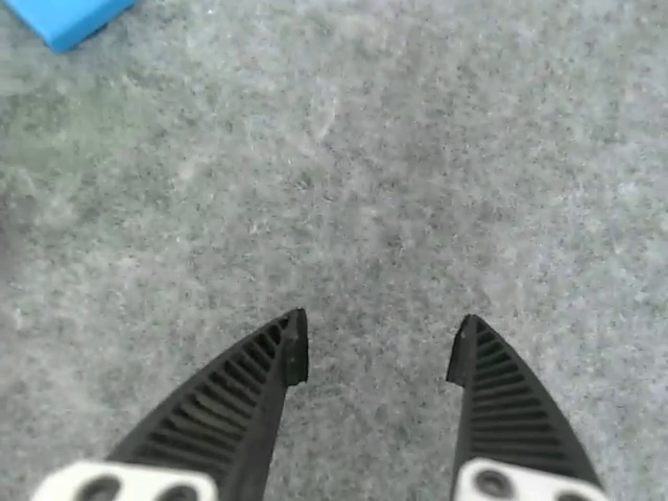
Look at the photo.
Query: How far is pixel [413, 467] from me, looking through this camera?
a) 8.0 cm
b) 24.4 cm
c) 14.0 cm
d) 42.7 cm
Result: c
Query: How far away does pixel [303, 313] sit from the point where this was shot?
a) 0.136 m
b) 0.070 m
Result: a
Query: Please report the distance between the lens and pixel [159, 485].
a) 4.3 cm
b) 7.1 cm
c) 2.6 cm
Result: b
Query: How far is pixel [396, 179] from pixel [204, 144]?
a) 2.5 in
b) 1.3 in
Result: a
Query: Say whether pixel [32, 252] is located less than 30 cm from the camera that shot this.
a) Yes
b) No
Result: a
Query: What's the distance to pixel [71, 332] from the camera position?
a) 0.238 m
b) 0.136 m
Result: b
